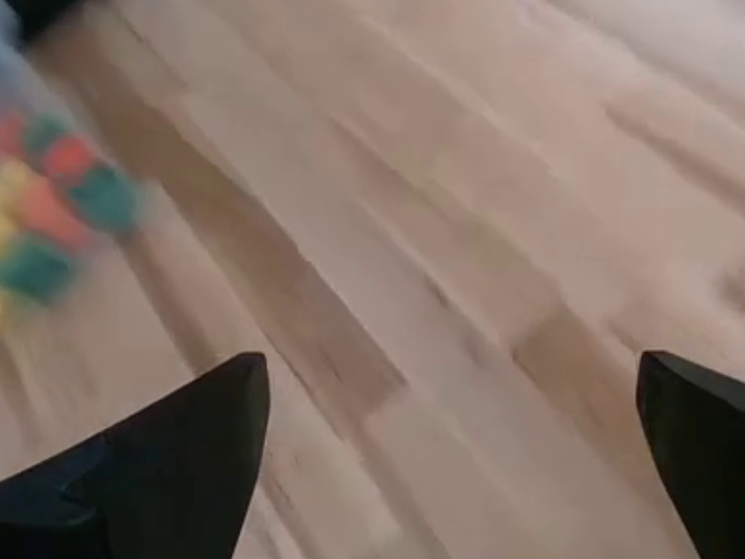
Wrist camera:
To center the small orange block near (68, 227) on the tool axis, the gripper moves 9.3 inches left and 2.5 inches down.
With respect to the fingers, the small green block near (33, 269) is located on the left.
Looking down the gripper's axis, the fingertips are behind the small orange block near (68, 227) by 11.9 inches.
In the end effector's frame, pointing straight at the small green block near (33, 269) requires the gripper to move down.
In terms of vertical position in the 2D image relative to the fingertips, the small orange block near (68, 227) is further up.
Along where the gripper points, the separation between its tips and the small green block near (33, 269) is 11.1 inches.
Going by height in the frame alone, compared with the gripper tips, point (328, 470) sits lower.
